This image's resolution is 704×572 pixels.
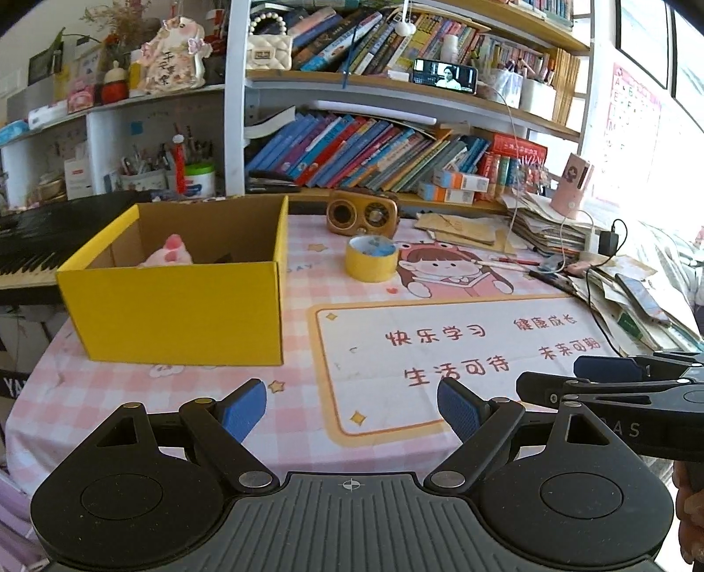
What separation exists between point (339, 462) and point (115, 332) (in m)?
0.255

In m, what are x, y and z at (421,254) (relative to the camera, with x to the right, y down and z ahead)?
(0.126, -0.091, 0.595)

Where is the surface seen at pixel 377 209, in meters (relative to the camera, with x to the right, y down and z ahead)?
(0.045, -0.172, 0.584)

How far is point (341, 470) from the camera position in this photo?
24.0cm

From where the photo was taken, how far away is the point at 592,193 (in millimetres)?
1147

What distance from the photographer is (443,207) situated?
0.796 metres

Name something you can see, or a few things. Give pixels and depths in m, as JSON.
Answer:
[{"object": "pink plush", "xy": [169, 253], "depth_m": 0.360}, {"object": "yellow box", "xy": [175, 299], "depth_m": 0.264}]

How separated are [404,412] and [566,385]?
0.585 feet

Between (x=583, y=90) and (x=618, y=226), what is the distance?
43.1 cm

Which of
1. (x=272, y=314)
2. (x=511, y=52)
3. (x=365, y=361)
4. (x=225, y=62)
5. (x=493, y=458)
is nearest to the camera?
(x=493, y=458)

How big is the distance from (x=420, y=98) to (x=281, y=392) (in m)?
0.777

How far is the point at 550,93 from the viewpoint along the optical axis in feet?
2.034

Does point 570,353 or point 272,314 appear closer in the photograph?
point 272,314

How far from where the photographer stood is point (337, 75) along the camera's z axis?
57.7 cm

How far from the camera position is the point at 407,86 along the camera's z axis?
61.7 cm

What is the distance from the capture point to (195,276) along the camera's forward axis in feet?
0.834

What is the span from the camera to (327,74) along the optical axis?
0.573 metres

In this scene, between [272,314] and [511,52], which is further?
[511,52]
